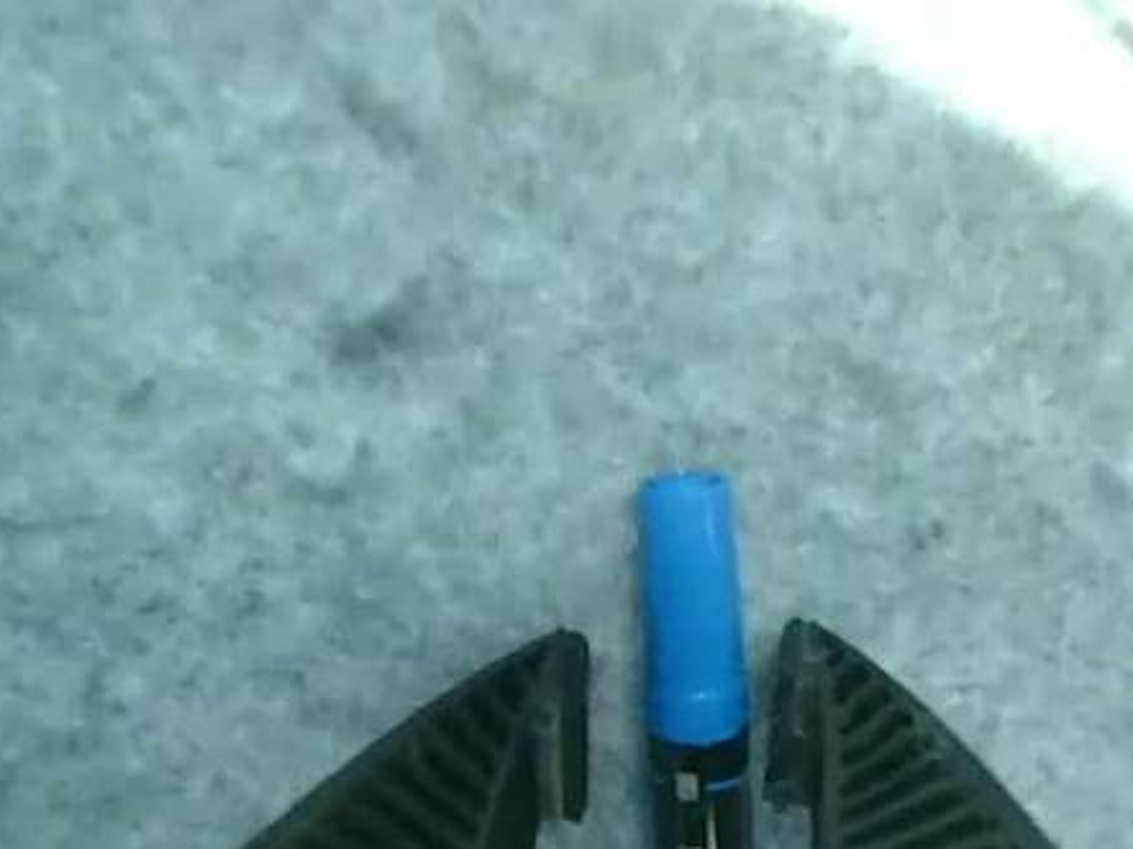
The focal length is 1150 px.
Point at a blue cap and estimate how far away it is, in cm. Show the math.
Pixel: (688, 609)
Edge pixels: (684, 472), (699, 746)
Size in pixels = sqrt((699 - 684)^2 + (746 - 472)^2) = 274 px
Actual size: about 2.7 cm
Depth = focal length * actual size / size in pixels = 1150 * 2.7 / 274 = 11.3 cm
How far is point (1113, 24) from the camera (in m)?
0.107
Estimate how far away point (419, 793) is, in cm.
9.7
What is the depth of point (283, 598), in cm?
11.7
